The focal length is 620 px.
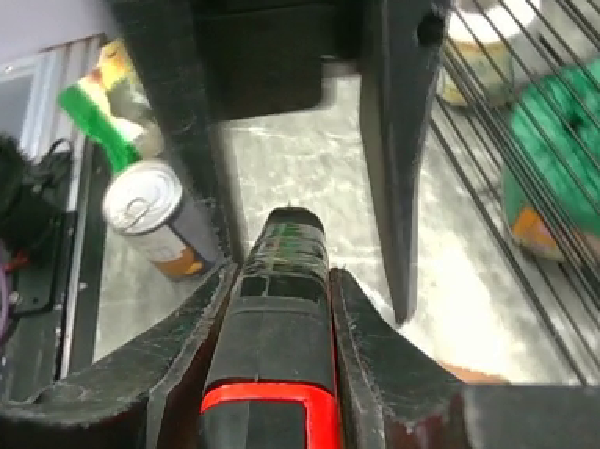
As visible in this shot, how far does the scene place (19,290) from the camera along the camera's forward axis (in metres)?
0.64

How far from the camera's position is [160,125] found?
0.16 meters

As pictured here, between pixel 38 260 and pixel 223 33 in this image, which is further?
pixel 38 260

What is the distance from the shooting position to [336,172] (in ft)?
2.03

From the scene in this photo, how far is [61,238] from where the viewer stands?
66.5 cm

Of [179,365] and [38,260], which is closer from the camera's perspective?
[179,365]

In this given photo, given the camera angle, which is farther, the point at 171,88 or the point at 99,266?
the point at 99,266

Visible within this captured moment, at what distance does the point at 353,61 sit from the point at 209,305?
107mm

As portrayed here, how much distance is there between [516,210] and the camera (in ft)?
1.53

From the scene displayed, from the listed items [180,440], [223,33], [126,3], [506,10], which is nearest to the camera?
[180,440]

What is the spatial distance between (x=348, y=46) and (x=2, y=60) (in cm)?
80.5

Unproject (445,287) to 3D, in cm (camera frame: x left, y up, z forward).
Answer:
(-12.6, -5.4, 53.2)

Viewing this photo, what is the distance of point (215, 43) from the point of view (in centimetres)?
17.9

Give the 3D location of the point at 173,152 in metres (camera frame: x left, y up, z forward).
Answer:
(0.033, 0.019, 0.159)

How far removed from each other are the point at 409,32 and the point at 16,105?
77.1cm

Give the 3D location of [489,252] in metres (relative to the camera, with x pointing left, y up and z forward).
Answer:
(-0.165, -0.024, 0.537)

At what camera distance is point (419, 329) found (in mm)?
521

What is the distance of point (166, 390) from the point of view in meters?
0.08

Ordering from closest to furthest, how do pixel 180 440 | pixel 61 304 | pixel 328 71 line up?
1. pixel 180 440
2. pixel 328 71
3. pixel 61 304

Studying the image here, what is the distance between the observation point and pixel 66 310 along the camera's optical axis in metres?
0.63

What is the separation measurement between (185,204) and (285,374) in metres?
0.45

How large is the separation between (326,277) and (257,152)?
0.54 metres
